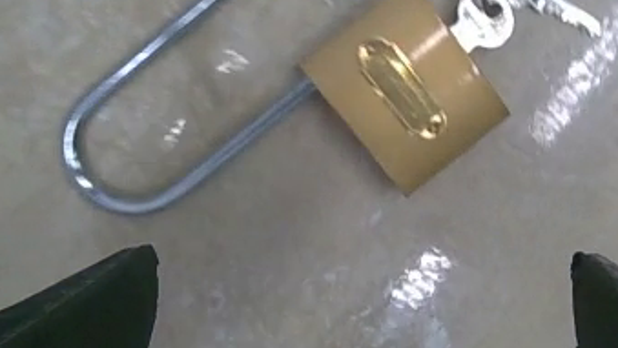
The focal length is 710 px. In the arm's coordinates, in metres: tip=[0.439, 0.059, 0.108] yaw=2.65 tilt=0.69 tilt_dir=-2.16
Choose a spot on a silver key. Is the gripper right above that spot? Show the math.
Silver key: pixel (485, 19)
Going straight down, the gripper lands at: (350, 178)
Error right in the picture ≈ 0.045 m
Error up in the picture ≈ 0.055 m
Picture right, in the arm's axes = (cos(yaw), sin(yaw)) = (cos(2.65), sin(2.65)) = (-0.882, 0.472)
Picture up, in the arm's axes = (-sin(yaw), cos(yaw)) = (-0.472, -0.882)
Move = error right × picture right + error up × picture up = 0.045 × (-0.882, 0.472) + 0.055 × (-0.472, -0.882) = (-0.066, -0.027) m
New position = tip + move = (0.439, 0.059) + (-0.066, -0.027) = (0.373, 0.032) m
Distance to move = √((-0.066)² + (-0.027)²) = 0.071 m
Lined up (within 0.02 m)? 0.071 ≥ 0.02, so no
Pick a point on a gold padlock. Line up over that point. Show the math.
Gold padlock: pixel (396, 75)
Going straight down, the gripper lands at: (350, 178)
Error right in the picture ≈ 0.015 m
Error up in the picture ≈ 0.036 m
Picture right, in the arm's axes = (cos(yaw), sin(yaw)) = (cos(2.65), sin(2.65)) = (-0.882, 0.472)
Picture up, in the arm's axes = (-sin(yaw), cos(yaw)) = (-0.472, -0.882)
Move = error right × picture right + error up × picture up = 0.015 × (-0.882, 0.472) + 0.036 × (-0.472, -0.882) = (-0.030, -0.025) m
New position = tip + move = (0.439, 0.059) + (-0.030, -0.025) = (0.409, 0.034) m
Distance to move = √((-0.030)² + (-0.025)²) = 0.039 m
Lined up before moving (within 0.02 m)? 0.039 ≥ 0.02, so no
